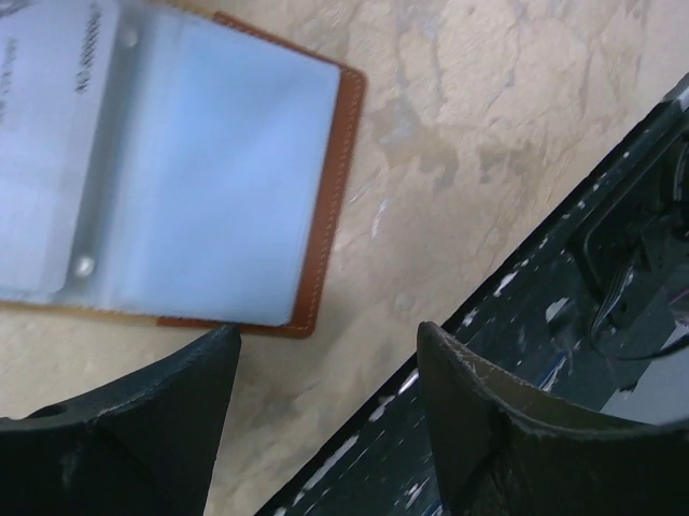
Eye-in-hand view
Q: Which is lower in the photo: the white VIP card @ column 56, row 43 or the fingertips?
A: In the photo, the fingertips appear lower than the white VIP card @ column 56, row 43.
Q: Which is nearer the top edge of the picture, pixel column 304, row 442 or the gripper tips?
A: The gripper tips are nearer the top of the picture than pixel column 304, row 442.
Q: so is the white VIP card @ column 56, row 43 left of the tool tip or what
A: Yep.
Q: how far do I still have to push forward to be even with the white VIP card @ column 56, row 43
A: 39mm from the fingertips.
